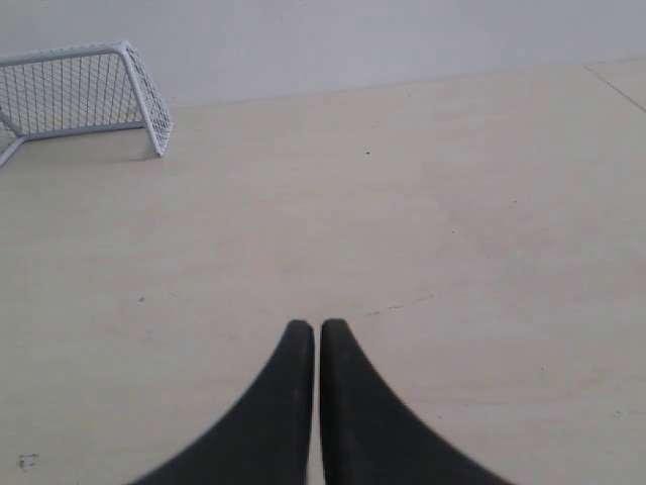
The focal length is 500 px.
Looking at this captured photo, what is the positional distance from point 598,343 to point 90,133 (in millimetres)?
611

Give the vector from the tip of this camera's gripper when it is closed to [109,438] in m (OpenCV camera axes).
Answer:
(-0.123, 0.094, 0.173)

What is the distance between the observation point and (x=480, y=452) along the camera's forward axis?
10.41 inches

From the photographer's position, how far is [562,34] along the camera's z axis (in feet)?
2.13

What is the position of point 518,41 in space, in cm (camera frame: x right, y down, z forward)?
(25.6, -23.4, 65.2)

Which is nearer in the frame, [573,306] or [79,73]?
[573,306]

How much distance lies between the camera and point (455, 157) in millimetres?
511

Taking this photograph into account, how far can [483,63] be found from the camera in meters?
0.67

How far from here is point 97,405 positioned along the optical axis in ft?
1.02

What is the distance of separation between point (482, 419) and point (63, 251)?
370mm

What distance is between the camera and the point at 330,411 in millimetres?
86

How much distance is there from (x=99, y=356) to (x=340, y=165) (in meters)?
0.29

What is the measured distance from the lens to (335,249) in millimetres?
410

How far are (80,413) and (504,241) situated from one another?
322 mm

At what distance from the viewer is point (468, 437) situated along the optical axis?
27.2 centimetres

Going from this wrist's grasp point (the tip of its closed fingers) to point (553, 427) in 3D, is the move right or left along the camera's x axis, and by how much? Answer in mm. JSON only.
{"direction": "right", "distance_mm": 126}

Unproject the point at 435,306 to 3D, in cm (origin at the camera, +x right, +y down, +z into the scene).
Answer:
(8.0, 5.9, 34.9)

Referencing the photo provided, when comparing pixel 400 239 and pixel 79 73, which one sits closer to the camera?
pixel 400 239

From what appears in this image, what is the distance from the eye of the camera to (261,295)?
374mm

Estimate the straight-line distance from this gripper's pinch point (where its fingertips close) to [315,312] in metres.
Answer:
0.24

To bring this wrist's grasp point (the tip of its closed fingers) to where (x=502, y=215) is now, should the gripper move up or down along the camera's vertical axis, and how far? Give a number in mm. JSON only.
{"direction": "up", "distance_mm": 37}

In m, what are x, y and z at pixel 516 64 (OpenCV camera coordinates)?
(0.260, -0.211, 0.671)

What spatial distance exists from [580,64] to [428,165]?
332 mm

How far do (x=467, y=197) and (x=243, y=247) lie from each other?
0.20 meters

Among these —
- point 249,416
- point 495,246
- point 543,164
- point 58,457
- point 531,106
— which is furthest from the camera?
point 531,106

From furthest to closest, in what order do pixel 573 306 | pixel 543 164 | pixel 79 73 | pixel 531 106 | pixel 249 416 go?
pixel 79 73, pixel 531 106, pixel 543 164, pixel 573 306, pixel 249 416

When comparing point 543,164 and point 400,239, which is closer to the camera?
point 400,239
